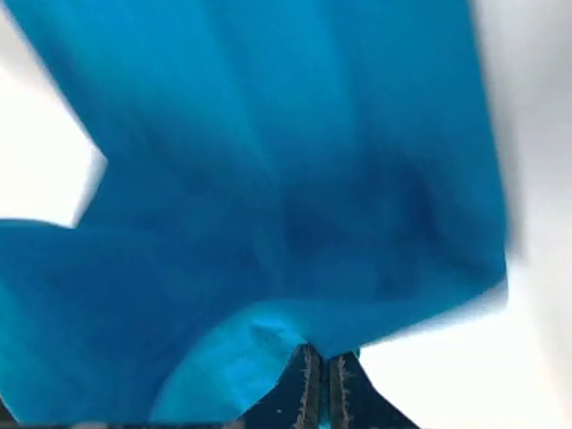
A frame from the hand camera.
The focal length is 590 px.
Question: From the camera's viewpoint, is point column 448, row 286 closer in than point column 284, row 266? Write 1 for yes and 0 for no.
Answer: 1

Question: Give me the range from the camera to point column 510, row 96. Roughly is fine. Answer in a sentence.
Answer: The depth of point column 510, row 96 is 0.17 metres.

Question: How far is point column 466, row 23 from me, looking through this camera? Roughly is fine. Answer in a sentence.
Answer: Point column 466, row 23 has a depth from the camera of 0.16 metres.

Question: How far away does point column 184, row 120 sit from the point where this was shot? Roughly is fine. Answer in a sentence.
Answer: The camera sees point column 184, row 120 at a depth of 0.27 metres.

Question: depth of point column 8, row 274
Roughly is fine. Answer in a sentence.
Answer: From the viewpoint of this photo, point column 8, row 274 is 0.25 metres away.

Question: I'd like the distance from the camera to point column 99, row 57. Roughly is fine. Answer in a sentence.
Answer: Point column 99, row 57 sits 0.28 metres from the camera.

